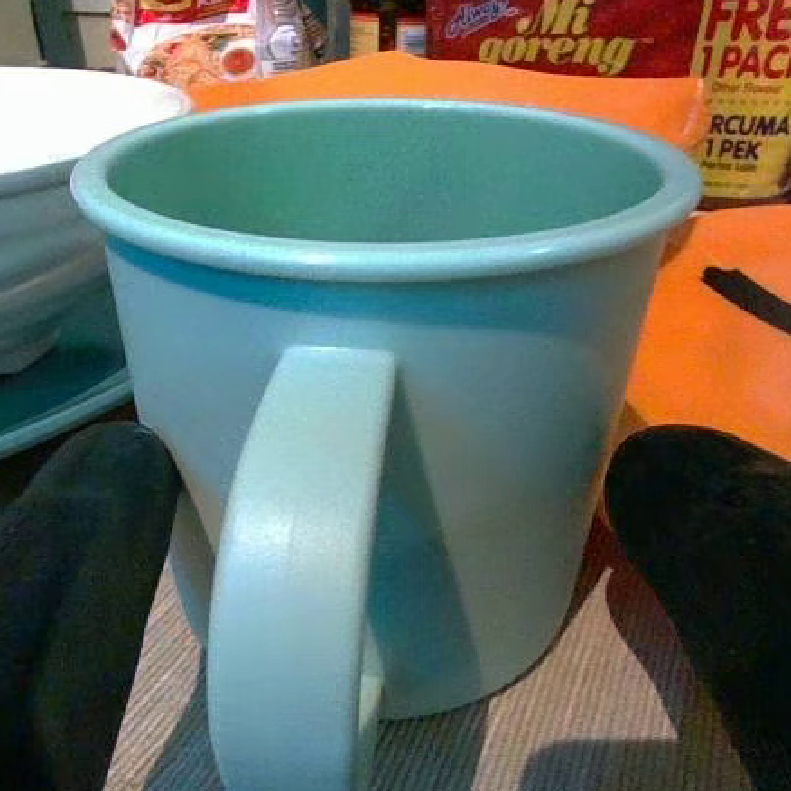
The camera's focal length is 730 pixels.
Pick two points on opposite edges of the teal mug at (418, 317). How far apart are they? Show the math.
Real span ~ 10.5 cm
Edges: (364, 99), (510, 681)
Span in the image = sqrt((510 - 364)**2 + (681 - 99)**2) = 600 px
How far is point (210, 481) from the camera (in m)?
0.10
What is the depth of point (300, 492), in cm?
6.1
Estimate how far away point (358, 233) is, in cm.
14.6
